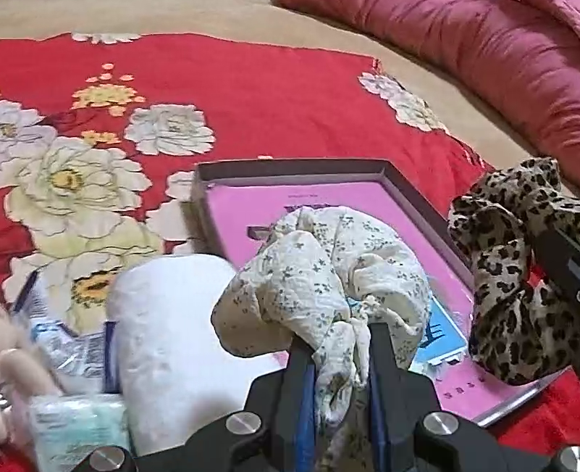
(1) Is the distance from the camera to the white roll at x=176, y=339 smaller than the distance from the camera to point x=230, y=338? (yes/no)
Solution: No.
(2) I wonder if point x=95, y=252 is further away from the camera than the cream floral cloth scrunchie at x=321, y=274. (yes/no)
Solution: Yes.
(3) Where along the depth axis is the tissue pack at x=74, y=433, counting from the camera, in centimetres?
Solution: 18 cm or so.
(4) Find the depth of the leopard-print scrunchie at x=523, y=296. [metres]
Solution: Approximately 0.17 m.
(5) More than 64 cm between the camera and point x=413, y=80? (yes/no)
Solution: Yes.
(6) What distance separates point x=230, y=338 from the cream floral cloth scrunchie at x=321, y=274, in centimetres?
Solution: Roughly 4 cm in a straight line.
